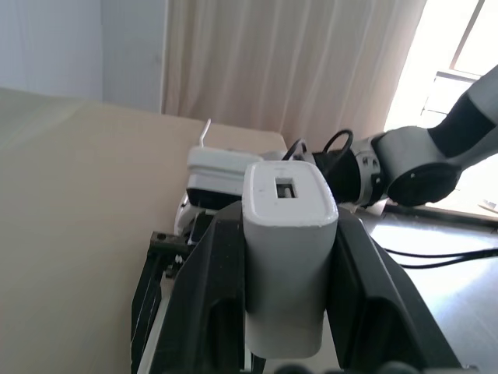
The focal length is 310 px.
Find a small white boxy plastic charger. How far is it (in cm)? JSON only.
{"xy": [289, 208], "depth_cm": 7.0}
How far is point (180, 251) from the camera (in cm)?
20.0
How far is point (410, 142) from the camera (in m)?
0.291
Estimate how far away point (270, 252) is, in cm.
6.8
